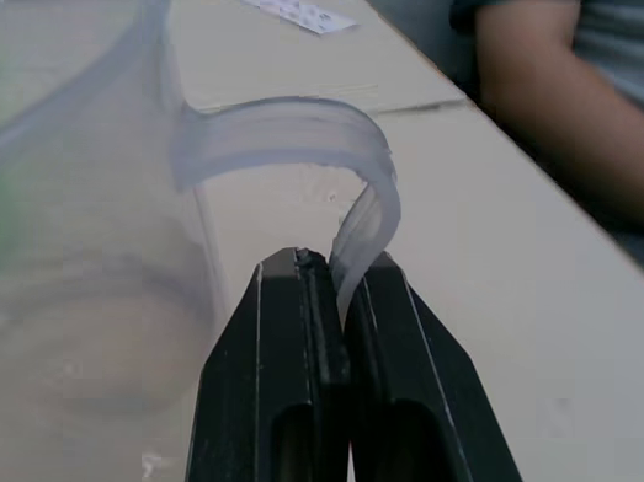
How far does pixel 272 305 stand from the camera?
0.067 metres

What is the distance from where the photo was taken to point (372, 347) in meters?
0.063

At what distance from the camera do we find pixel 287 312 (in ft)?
0.215

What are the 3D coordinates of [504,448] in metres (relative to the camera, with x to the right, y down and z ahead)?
(0.022, 0.025, 0.058)

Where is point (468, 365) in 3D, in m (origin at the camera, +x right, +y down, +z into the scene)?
(0.019, 0.016, 0.063)

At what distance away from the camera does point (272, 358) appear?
0.060 metres

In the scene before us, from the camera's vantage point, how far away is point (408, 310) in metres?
0.067

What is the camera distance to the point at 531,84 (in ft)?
1.550

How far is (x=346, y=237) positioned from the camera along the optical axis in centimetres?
7.9

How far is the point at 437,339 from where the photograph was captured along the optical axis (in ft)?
0.212

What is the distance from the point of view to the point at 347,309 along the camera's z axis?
6.9cm

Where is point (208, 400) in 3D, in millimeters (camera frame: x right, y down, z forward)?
(-14, 20, 58)
